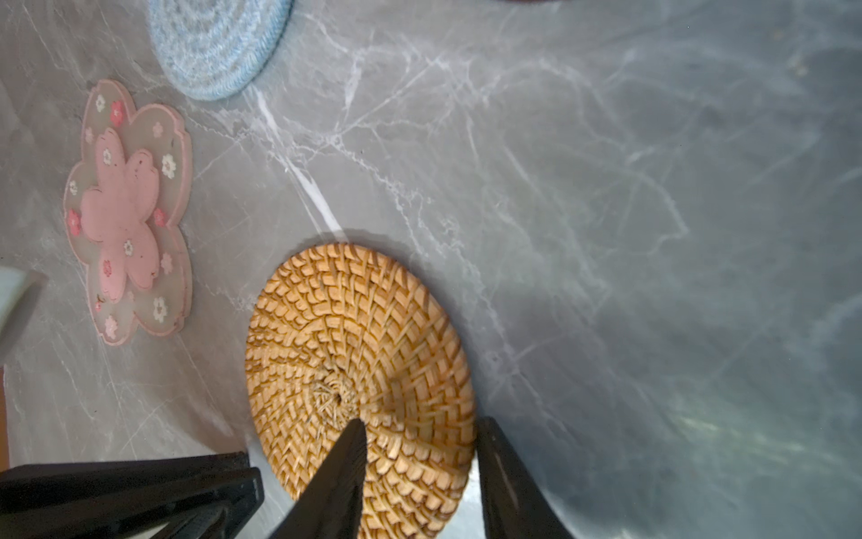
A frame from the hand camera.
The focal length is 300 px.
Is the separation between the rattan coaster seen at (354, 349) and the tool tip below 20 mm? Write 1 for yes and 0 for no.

0

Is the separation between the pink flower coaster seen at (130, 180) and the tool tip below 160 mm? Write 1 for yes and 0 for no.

0

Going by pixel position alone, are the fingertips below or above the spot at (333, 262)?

below

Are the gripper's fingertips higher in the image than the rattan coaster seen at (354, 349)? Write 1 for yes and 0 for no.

0

